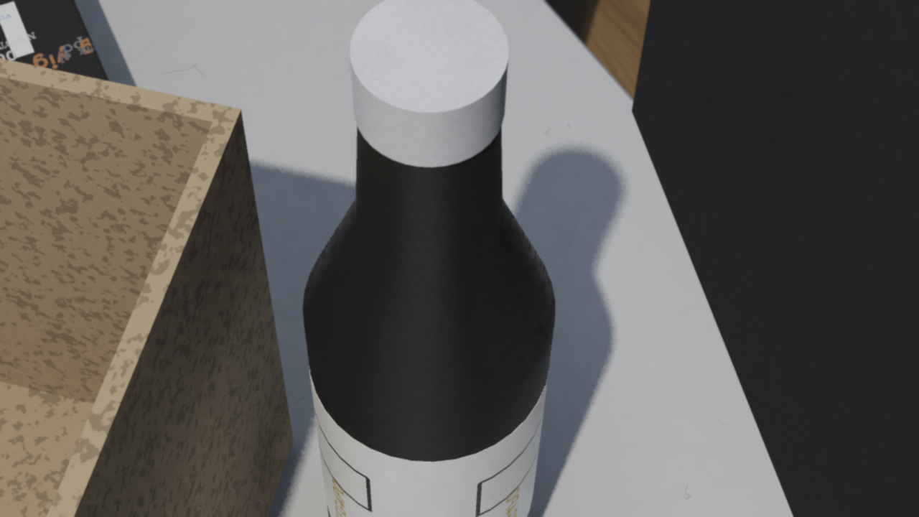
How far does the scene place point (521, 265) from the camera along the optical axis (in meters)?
0.359

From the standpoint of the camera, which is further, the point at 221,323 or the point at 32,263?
the point at 32,263

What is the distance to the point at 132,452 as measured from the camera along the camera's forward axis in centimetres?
34.5

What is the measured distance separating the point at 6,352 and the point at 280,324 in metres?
0.090

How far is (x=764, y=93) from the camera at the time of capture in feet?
1.209

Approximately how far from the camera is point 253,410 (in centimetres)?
44.9

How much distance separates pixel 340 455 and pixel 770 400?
0.110 m

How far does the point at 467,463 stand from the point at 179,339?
0.253 feet

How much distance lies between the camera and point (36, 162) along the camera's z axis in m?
0.402

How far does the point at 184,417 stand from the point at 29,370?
145mm

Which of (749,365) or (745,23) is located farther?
(749,365)

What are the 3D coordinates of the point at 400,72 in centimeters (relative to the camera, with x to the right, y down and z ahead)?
(-1.1, -3.5, 30.1)

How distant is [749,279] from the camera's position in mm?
406

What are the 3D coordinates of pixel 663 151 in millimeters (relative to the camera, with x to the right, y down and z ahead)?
(58, -30, 457)

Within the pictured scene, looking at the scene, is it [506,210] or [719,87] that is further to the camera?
[719,87]

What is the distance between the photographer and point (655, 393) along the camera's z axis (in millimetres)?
526

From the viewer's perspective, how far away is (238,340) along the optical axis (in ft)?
1.361
